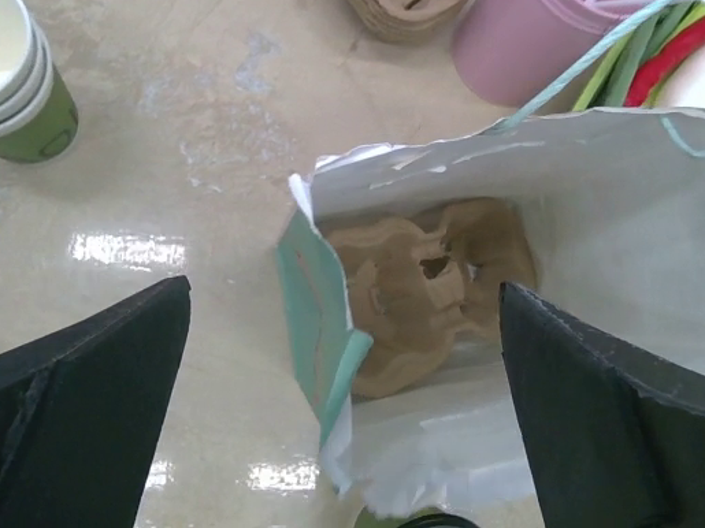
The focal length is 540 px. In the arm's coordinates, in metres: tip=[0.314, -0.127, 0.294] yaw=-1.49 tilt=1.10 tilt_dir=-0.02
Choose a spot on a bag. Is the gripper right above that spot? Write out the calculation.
Bag: pixel (650, 208)
Going straight down, the gripper lands at: (286, 322)
Error right in the image ≈ 0.192 m
Error up in the image ≈ 0.059 m
Image right, in the arm's axes = (cos(yaw), sin(yaw)) = (cos(-1.49), sin(-1.49)) = (0.081, -0.997)
Image up, in the arm's axes = (-sin(yaw), cos(yaw)) = (0.997, 0.081)
Move = error right × image right + error up × image up = 0.192 × (0.081, -0.997) + 0.059 × (0.997, 0.081) = (0.074, -0.187) m
Target = tip + move = (0.314, -0.127) + (0.074, -0.187) = (0.388, -0.314) m
Distance to move = √(0.074² + (-0.187)²) = 0.201 m
Lined up (within 0.02 m)? 0.201 ≥ 0.02, so no
